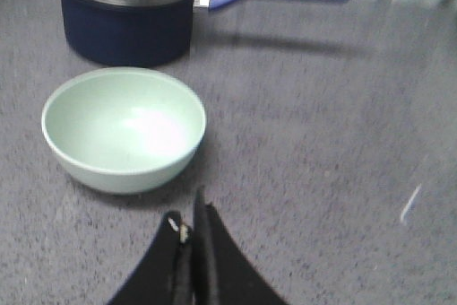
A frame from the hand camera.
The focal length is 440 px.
1. Estimate the distance from the fingertips to the green bowl located at <125, 127>. (Unit: cm)
32.2 centimetres
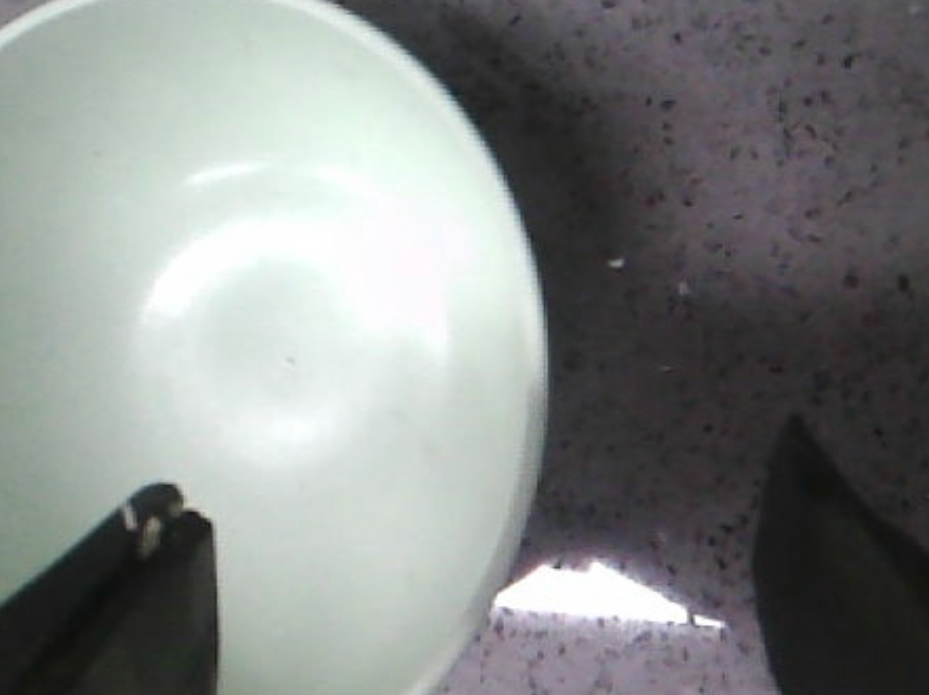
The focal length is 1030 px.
2. Estimate the distance from the fingertips to the green bowl located at <190, 239>. (Unit: cm)
13.9 centimetres
